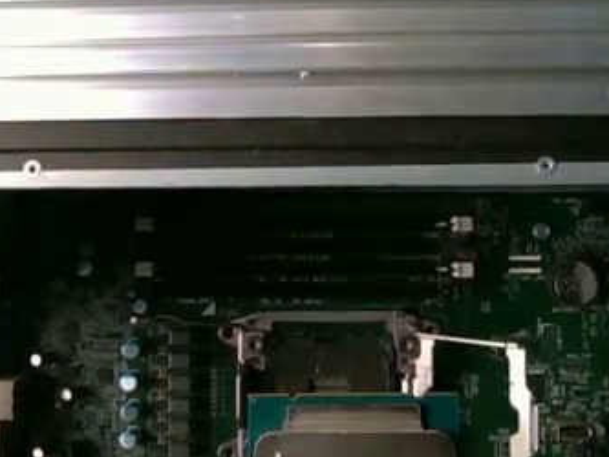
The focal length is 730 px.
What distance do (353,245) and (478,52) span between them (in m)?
0.12

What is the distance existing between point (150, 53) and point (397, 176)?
21.7 centimetres

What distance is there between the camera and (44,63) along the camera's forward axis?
0.37m

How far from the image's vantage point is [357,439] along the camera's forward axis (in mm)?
148

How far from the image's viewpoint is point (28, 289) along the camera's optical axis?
13.51 inches

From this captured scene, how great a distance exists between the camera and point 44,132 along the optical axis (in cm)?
19.4

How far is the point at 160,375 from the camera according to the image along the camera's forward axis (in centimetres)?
33.9

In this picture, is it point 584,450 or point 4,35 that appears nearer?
point 584,450

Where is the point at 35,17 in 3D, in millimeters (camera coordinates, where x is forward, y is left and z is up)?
(369, 139, 109)

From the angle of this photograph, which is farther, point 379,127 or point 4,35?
point 4,35

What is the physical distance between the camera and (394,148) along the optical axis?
0.19m

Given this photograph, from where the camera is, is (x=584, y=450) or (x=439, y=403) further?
(x=584, y=450)

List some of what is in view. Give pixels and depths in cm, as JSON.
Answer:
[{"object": "cpu cover", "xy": [496, 382], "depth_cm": 33.4}]

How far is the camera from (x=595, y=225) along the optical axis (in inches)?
13.23

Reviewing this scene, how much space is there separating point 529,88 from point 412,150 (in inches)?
7.67

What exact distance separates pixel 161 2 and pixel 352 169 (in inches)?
8.64

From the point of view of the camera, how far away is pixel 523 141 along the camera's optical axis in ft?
0.62

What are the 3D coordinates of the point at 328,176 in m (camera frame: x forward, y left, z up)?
(0.192, -0.006, 0.014)
